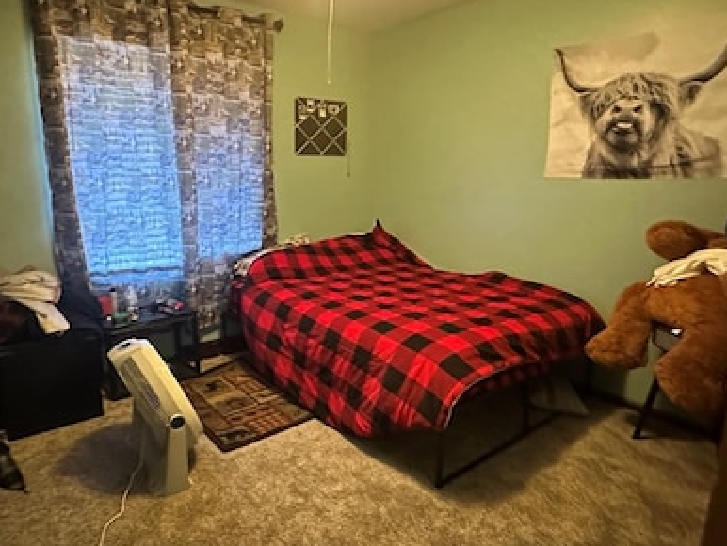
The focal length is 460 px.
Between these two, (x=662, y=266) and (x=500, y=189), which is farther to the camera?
(x=500, y=189)

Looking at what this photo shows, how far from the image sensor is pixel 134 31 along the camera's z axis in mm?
2579

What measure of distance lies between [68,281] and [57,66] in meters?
1.20

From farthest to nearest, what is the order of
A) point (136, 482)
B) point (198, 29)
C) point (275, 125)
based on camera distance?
point (275, 125)
point (198, 29)
point (136, 482)

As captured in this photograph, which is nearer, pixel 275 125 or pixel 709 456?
pixel 709 456

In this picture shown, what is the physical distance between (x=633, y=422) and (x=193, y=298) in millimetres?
2654

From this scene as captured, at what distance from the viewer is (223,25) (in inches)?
114

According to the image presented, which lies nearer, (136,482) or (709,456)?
(136,482)

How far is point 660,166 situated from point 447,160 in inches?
51.8

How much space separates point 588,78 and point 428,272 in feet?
5.10

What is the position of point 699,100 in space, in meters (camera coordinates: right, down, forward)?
(1.58, -0.83, 2.41)

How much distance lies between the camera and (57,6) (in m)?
2.30

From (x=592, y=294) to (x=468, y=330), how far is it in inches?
42.3

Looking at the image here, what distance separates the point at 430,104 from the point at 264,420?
252cm

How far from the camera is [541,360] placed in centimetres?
233

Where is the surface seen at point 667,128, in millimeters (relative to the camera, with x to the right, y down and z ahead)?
(1498, -731, 2515)

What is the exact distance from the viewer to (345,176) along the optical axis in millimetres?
3885

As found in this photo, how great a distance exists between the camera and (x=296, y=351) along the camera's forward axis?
2569 millimetres

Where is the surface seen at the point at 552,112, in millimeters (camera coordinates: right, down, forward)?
(1092, -962, 2884)

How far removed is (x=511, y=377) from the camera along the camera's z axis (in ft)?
7.13

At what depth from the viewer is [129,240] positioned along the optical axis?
109 inches

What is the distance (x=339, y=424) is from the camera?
234 centimetres

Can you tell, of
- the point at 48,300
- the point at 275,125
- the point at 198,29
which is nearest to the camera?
the point at 48,300
